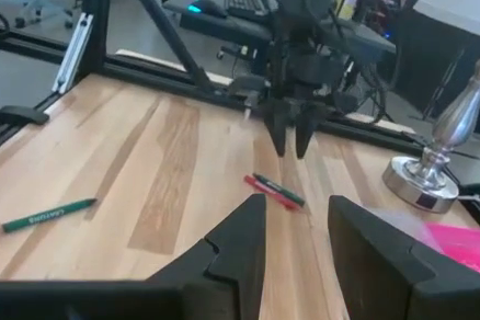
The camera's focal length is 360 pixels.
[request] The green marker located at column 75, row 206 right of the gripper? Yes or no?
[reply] no
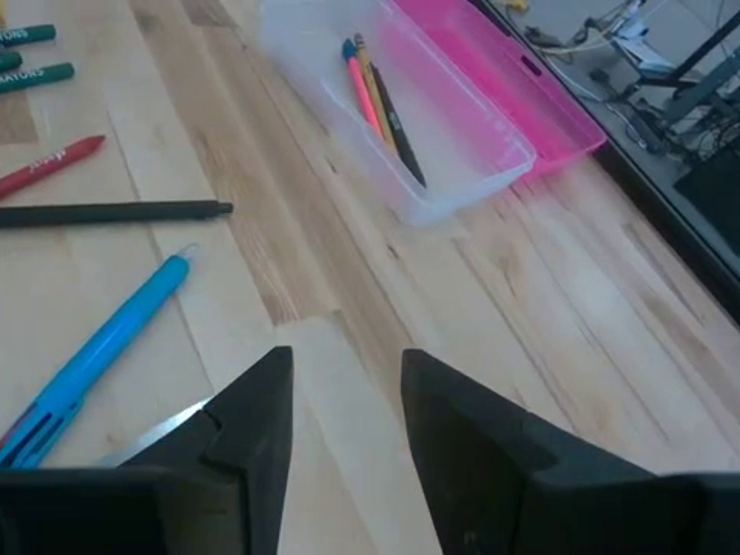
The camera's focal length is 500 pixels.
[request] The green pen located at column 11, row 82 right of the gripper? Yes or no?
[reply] no
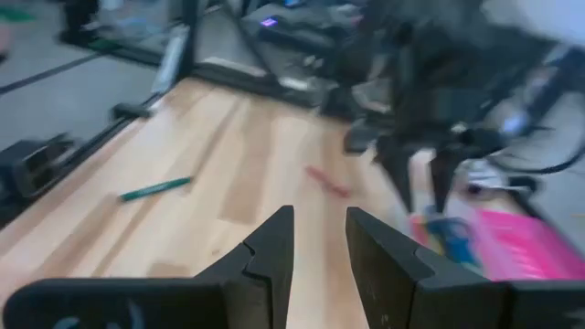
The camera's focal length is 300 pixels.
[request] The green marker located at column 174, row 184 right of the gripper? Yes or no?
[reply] no
